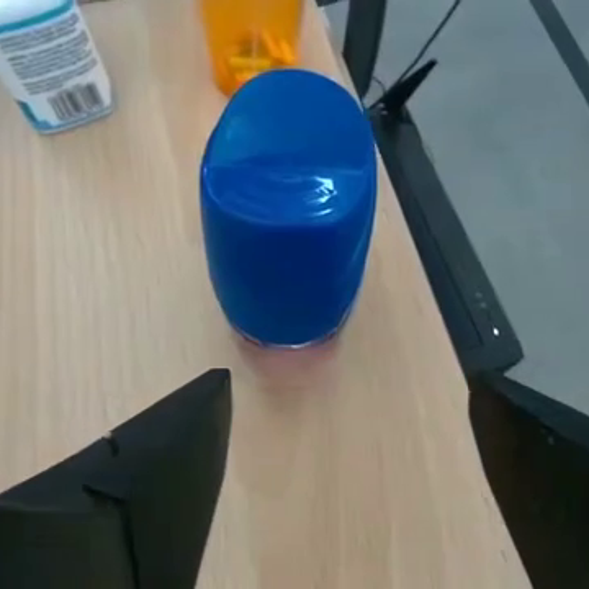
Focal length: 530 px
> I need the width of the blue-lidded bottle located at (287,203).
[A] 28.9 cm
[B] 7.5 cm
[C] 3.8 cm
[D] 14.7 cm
C
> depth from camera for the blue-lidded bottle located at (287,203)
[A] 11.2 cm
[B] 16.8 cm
A
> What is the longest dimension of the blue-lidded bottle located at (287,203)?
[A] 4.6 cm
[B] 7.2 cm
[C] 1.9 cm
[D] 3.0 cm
B
